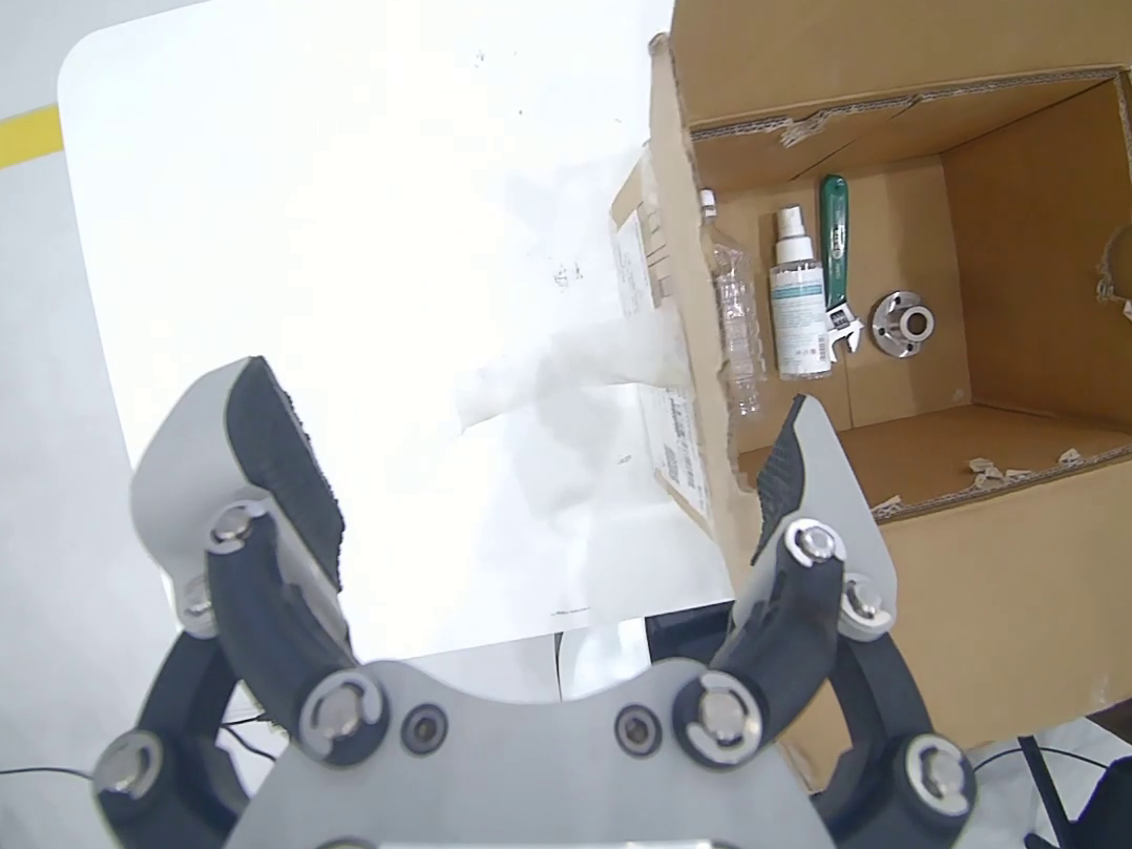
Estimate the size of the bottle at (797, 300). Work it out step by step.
True span ~ 13.0 cm
Opposite edges: (789, 207), (805, 378)
Apparent span = sqrt((805 - 789)**2 + (378 - 207)**2) = 172 px
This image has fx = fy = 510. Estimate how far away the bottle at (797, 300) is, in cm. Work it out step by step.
Distance = focal length * true span / apparent span = 510 * 13.0 / 172 = 38.5 cm
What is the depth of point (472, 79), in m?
0.41
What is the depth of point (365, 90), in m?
0.41
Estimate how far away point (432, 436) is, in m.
0.43
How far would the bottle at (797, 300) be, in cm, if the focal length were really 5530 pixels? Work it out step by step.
Distance = focal length * true span / apparent span = 5530 * 13.0 / 172 = 418.0 cm
